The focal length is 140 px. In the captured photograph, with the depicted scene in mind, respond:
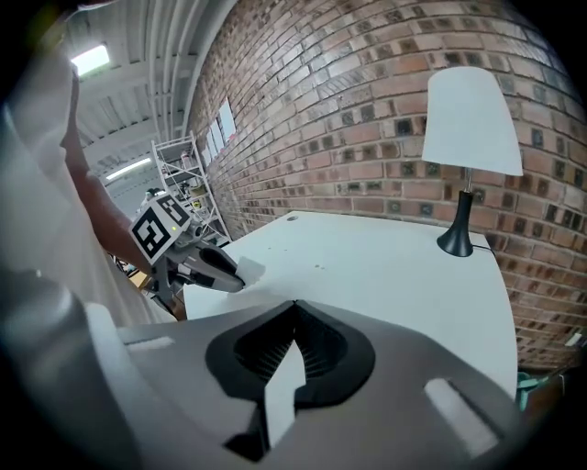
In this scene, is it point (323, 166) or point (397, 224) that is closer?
point (397, 224)

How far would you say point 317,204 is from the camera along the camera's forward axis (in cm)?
63.5

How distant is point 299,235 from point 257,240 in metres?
0.172

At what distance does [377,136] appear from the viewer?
33.3 cm

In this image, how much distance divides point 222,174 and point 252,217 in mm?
647

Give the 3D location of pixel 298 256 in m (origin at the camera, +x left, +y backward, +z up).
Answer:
(-0.011, -0.371, -0.064)

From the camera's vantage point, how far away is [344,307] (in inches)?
8.13

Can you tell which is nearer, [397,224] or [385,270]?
[385,270]

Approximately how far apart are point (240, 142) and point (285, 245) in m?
0.871

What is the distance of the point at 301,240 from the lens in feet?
1.471

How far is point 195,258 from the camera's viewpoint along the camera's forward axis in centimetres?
18.5

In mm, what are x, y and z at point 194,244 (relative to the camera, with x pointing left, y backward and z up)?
(170, -206, -20)

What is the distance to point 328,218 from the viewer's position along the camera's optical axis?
55.9 centimetres

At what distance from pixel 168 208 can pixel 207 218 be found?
236.0 centimetres

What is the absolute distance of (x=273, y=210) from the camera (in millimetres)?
929

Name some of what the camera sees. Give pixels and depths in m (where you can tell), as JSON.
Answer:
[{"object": "tissue", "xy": [249, 271], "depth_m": 0.219}, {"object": "table lamp", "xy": [468, 119]}]

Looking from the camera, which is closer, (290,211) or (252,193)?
(290,211)

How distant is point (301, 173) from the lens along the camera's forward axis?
621 mm
